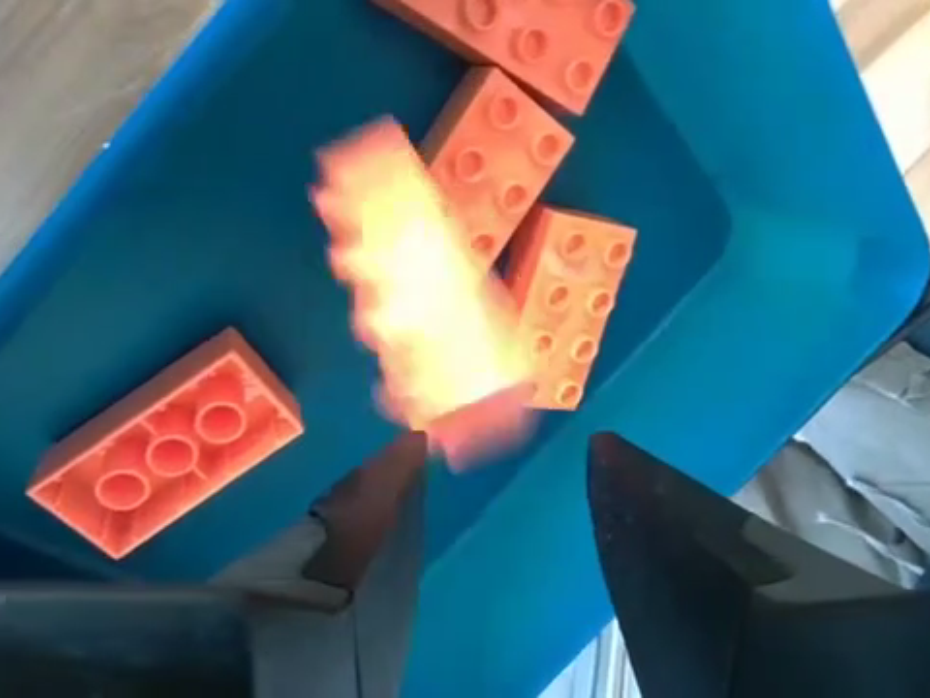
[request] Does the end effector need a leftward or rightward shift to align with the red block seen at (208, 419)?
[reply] Aligning the TCP with the red block seen at (208, 419) requires a shift to the left.
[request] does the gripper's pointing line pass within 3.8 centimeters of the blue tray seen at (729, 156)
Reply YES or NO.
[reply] NO.
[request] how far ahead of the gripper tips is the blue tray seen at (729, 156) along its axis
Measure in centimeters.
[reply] The axial distance from the jaws to the blue tray seen at (729, 156) is 12.4 centimeters.
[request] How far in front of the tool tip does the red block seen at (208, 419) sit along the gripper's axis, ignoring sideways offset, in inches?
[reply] Looking down the gripper's axis, the fingertips are behind the red block seen at (208, 419) by 2.3 inches.
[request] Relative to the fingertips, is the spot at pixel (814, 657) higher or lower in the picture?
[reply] In the picture, the spot at pixel (814, 657) appears lower than the fingertips.
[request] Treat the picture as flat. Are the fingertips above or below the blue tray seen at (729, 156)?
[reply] In the picture, the fingertips are below the blue tray seen at (729, 156).
